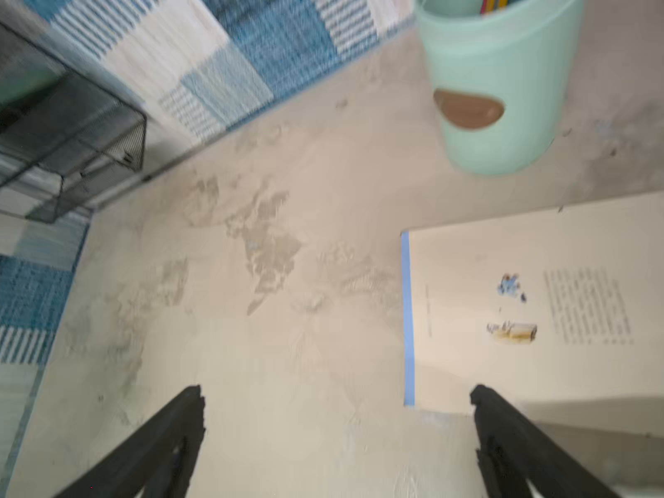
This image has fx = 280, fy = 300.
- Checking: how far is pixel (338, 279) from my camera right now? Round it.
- The depth is 33 cm.
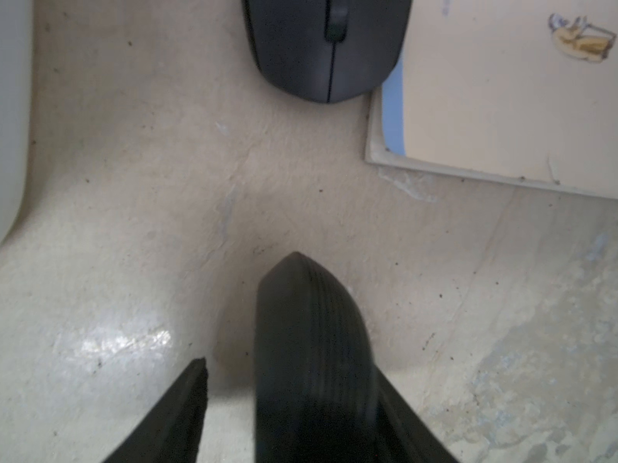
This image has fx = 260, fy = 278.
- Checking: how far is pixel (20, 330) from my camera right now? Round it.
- The depth is 8 cm.
